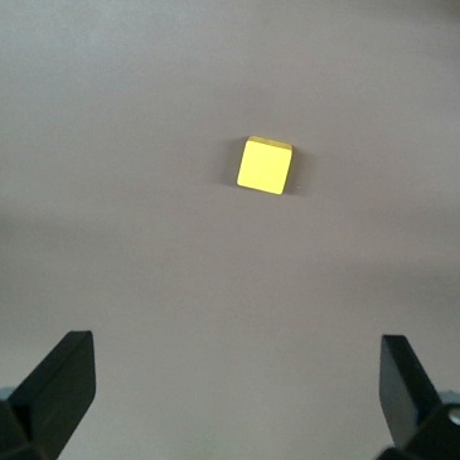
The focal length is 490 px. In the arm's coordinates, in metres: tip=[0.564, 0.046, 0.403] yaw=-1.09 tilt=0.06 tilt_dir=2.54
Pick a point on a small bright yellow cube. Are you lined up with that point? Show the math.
Small bright yellow cube: pixel (266, 158)
Spot straight below the gripper: (279, 176)
Error right in the image ≈ -0.013 m
Error up in the image ≈ 0.020 m
Image right, in the arm's axes = (cos(yaw), sin(yaw)) = (cos(-1.09), sin(-1.09)) = (0.462, -0.887)
Image up, in the arm's axes = (-sin(yaw), cos(yaw)) = (0.887, 0.462)
Move = error right × image right + error up × image up = -0.013 × (0.462, -0.887) + 0.020 × (0.887, 0.462) = (0.012, 0.021) m
Goal = tip + move = (0.564, 0.046) + (0.012, 0.021) = (0.576, 0.067) m
Distance to move = √(0.012² + 0.021²) = 0.024 m
Lined up (within 0.02 m)? 0.024 ≥ 0.02, so no
